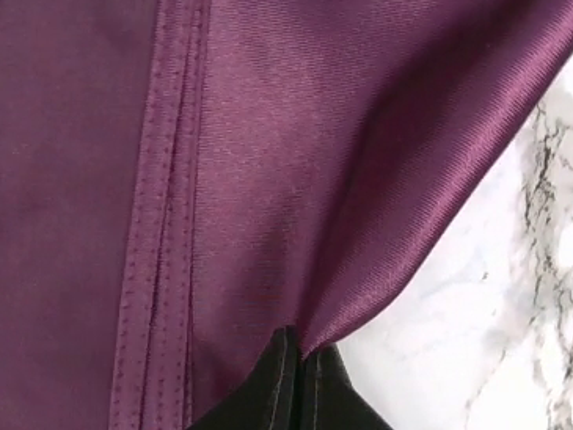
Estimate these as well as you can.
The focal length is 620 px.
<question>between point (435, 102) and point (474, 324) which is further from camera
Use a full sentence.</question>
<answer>Comparing point (474, 324) and point (435, 102), the more distant object is point (474, 324).</answer>
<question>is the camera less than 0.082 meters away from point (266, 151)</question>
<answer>No.</answer>
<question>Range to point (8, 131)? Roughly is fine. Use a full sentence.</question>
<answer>Point (8, 131) sits 0.14 meters from the camera.</answer>
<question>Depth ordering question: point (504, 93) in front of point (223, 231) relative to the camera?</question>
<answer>Yes.</answer>
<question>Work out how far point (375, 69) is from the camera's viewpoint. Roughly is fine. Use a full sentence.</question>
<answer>Point (375, 69) has a depth from the camera of 0.15 meters.</answer>
